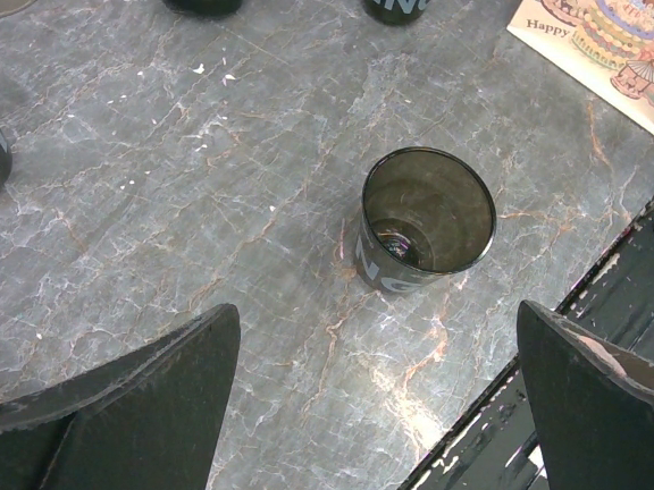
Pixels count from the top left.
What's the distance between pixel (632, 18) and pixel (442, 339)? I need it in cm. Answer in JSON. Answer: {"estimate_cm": 34.9}
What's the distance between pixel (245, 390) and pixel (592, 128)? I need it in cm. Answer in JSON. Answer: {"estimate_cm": 41.7}
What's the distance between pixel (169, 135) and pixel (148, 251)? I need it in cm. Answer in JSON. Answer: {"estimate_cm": 9.8}
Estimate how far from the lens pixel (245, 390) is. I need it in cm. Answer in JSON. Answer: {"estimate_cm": 33.7}
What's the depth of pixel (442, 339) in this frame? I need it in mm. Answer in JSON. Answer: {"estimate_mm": 369}
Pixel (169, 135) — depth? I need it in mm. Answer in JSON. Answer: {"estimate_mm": 401}
